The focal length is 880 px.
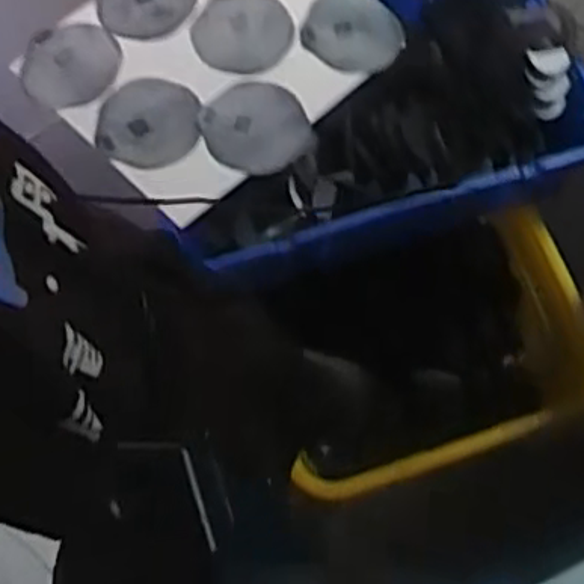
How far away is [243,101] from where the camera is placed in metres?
1.304

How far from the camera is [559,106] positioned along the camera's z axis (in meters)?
1.268

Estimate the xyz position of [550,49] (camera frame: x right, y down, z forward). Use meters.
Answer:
(0.377, -0.355, 1.247)

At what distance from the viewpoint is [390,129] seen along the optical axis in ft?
4.493

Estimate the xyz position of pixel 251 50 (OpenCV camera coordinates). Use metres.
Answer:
(-0.061, -0.367, 1.334)

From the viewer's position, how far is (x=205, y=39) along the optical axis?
1349mm

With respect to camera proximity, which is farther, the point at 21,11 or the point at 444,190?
the point at 21,11

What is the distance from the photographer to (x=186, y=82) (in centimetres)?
132.4

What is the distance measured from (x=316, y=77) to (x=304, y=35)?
0.256ft

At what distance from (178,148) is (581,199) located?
697mm

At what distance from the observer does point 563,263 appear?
139.1cm

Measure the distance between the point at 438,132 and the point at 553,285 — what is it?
30.9 cm

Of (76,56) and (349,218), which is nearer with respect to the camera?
(349,218)

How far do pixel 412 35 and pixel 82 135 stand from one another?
0.536m

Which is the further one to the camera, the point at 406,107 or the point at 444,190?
the point at 406,107

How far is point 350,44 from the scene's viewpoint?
4.356ft

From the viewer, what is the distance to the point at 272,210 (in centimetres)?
146.4

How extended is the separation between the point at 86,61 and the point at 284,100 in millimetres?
310

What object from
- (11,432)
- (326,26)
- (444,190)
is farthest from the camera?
(326,26)

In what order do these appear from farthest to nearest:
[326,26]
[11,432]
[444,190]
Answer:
[326,26]
[444,190]
[11,432]

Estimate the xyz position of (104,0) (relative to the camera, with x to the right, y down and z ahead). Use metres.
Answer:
(-0.291, -0.456, 1.388)

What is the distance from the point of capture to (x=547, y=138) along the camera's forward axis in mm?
1270

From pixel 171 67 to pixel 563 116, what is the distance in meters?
0.595
